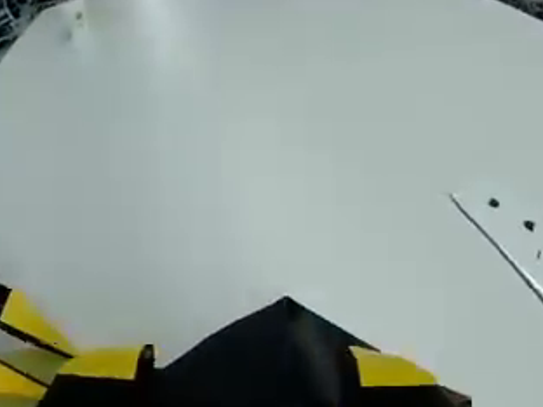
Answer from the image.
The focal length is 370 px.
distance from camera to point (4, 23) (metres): 3.49
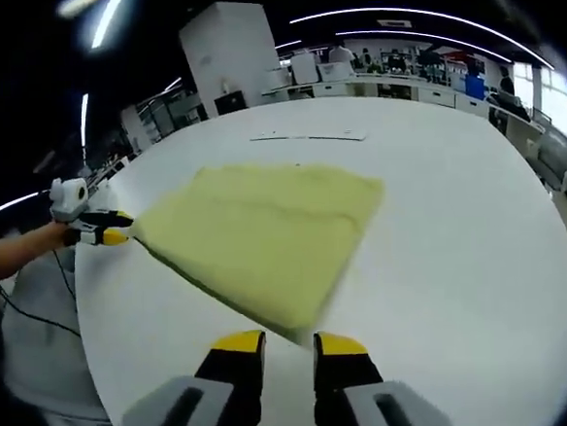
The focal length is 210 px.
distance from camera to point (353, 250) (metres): 0.18
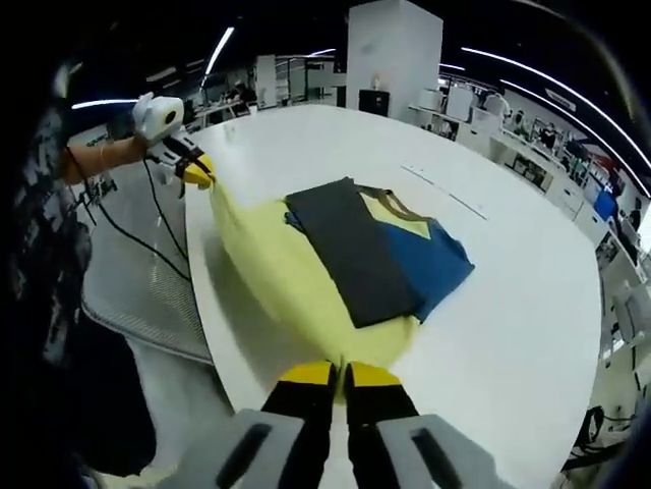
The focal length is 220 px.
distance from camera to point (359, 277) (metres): 0.28
